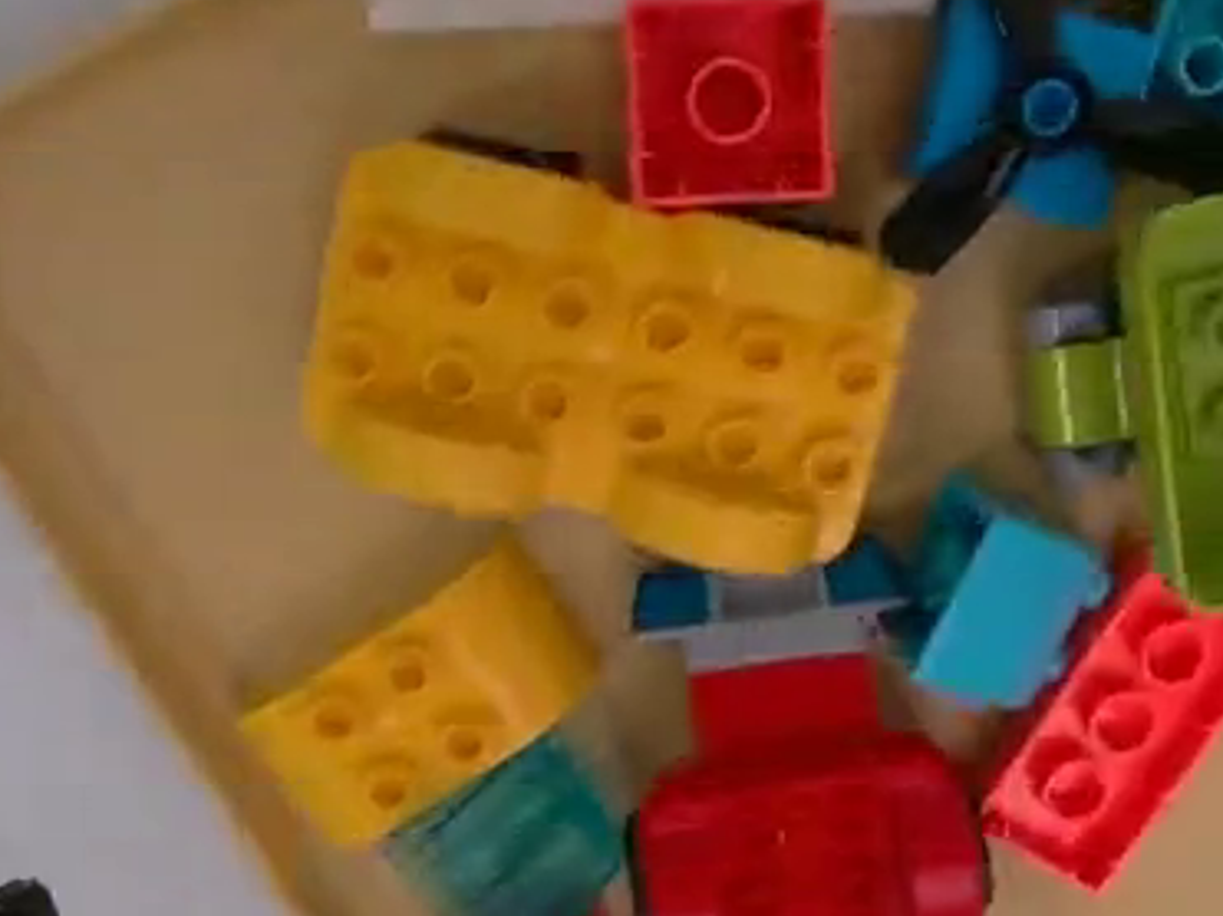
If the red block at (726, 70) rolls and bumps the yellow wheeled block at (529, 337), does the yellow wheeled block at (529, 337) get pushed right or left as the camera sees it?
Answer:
Left
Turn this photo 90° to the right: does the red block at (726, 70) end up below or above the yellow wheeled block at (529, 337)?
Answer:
Below
